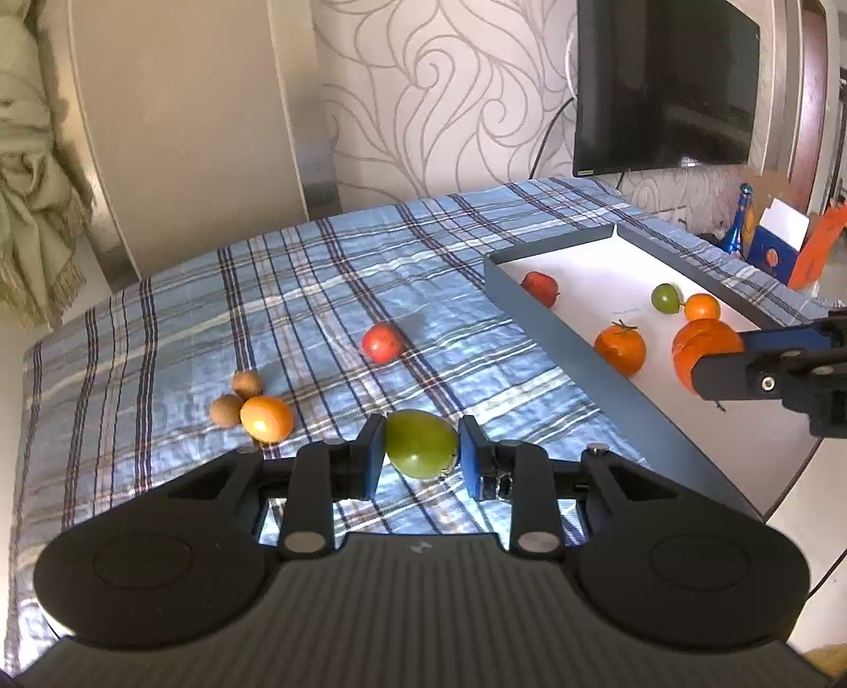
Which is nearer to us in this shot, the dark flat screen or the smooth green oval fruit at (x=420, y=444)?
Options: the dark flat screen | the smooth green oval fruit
the smooth green oval fruit

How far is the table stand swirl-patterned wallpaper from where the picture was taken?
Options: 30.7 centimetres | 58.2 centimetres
58.2 centimetres

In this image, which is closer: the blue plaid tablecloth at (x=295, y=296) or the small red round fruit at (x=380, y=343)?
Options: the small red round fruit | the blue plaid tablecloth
the small red round fruit

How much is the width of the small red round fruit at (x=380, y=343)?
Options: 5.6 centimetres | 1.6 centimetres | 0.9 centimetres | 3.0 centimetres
3.0 centimetres

